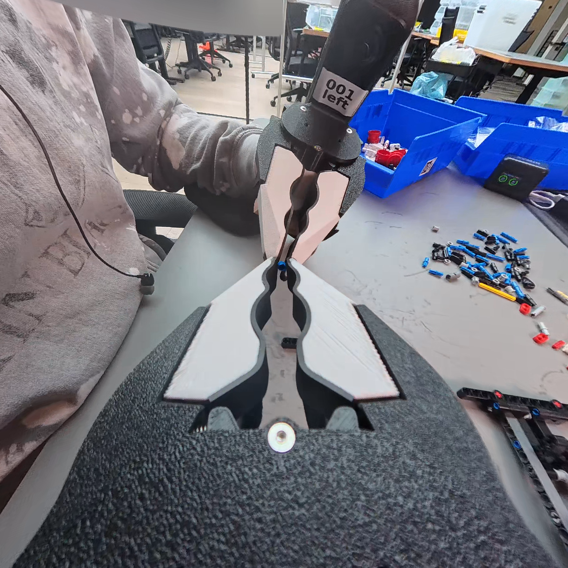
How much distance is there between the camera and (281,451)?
0.168 feet

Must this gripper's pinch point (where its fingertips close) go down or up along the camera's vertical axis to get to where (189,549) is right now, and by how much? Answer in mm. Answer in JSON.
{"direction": "down", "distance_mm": 57}

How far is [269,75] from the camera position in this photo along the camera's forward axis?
12.961 ft

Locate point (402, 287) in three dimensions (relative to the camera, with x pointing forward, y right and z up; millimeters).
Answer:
(289, 144, -5)

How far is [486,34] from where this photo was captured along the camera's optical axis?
2.945m

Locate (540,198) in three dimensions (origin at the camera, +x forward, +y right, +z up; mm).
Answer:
(461, 495, 165)

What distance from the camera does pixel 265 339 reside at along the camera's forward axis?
0.228m

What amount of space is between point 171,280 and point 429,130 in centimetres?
63.4

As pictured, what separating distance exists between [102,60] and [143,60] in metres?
3.409

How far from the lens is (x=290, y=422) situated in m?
0.177

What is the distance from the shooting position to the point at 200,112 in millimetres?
2739

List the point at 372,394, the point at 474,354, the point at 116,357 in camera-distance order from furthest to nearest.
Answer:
the point at 474,354 → the point at 116,357 → the point at 372,394

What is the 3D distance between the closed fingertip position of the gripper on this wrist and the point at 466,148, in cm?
59.2

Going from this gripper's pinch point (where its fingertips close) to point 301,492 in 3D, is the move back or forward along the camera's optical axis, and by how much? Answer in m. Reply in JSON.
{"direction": "back", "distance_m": 0.109}

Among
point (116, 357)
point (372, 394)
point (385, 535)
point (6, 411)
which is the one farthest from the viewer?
point (116, 357)

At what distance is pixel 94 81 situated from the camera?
0.248m

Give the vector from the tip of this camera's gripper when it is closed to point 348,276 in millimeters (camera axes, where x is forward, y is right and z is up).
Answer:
(140, 79, -6)

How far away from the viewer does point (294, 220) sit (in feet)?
0.770

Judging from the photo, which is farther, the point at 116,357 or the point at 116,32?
the point at 116,32

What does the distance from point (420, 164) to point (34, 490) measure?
0.590 meters

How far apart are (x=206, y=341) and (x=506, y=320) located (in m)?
0.336

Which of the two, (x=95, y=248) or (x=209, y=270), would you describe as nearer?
(x=95, y=248)

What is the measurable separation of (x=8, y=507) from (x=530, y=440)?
0.360 meters

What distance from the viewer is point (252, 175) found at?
295 millimetres

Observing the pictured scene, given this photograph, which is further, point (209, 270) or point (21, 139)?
point (209, 270)

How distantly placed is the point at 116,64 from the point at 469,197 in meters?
0.581

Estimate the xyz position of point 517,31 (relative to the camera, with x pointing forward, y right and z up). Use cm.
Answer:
(285.7, 280.0, 303.1)
